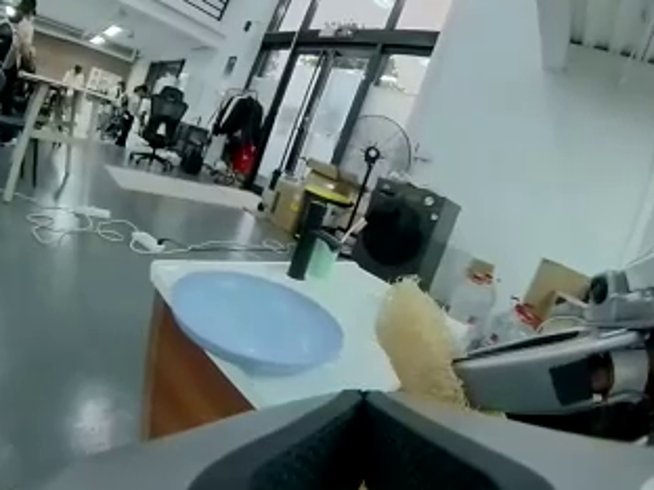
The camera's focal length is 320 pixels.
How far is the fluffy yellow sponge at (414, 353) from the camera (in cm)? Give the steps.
True size ≈ 3.3 cm
Edge pixels: (393, 364), (451, 335)
Size in the image = √((451 − 393)² + (364 − 335)²) = 65 px
Distance = focal length × true size / size in the image = 320 × 3.3 / 65 = 16.2 cm
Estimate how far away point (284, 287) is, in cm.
54.6
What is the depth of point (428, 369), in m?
0.149
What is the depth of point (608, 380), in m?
0.121
